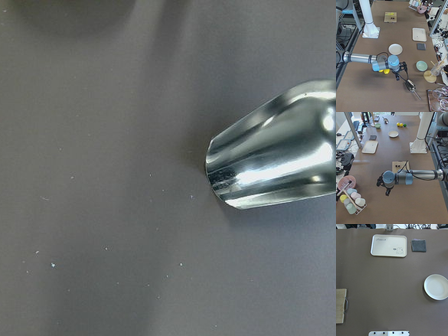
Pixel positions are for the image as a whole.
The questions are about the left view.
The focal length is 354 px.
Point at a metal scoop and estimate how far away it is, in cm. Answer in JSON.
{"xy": [295, 145], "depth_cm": 30.4}
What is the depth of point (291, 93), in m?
0.307
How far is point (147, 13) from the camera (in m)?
0.353
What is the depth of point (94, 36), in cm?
35.2
